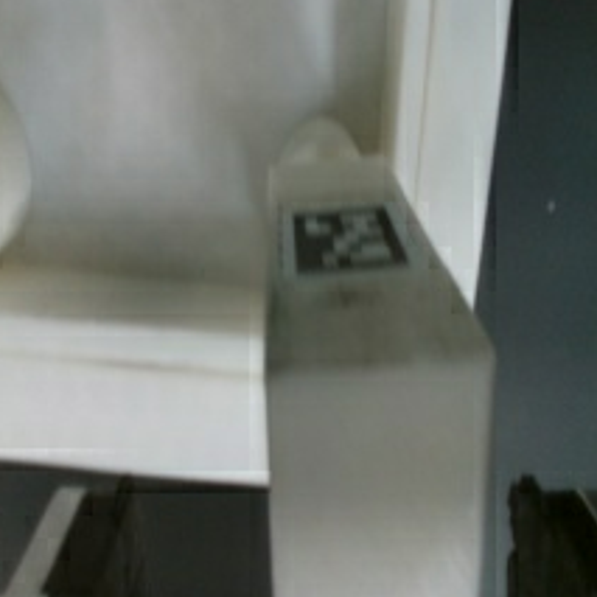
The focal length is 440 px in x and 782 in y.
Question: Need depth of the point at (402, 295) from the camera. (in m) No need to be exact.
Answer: 0.07 meters.

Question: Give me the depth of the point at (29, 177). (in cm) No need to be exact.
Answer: 15 centimeters.

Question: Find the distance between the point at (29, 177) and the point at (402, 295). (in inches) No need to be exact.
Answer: 5 inches.

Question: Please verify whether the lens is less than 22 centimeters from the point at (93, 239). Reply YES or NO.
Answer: YES.

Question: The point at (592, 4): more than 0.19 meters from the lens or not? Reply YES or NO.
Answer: NO.

